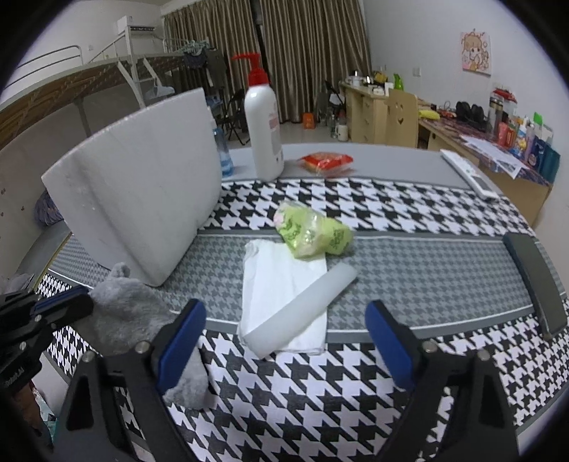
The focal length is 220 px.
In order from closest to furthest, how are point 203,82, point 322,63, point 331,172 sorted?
point 331,172 → point 322,63 → point 203,82

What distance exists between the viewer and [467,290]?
0.154m

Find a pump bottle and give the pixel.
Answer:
(263,132)

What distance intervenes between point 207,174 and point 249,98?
0.383 ft

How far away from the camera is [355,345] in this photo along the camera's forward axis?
14.3cm

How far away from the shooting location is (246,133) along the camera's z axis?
305.7 cm

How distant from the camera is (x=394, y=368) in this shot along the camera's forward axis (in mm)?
67

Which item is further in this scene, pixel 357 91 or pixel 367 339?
pixel 357 91

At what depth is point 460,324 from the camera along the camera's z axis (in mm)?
133

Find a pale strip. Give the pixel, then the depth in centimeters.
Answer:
(306, 302), 16.0 centimeters

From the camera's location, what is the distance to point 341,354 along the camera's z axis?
0.457 ft

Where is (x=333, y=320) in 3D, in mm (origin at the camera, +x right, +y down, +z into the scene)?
(38, 61, 161)

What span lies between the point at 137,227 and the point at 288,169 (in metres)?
0.260

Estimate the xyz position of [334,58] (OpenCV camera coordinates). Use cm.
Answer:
(78.8, -291.4, 246.6)

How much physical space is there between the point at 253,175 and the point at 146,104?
1962 millimetres

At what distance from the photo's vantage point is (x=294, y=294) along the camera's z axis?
0.569 feet

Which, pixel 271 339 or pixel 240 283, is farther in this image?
pixel 240 283

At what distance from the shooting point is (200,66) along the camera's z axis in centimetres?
199.6

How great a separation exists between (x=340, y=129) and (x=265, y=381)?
2804mm
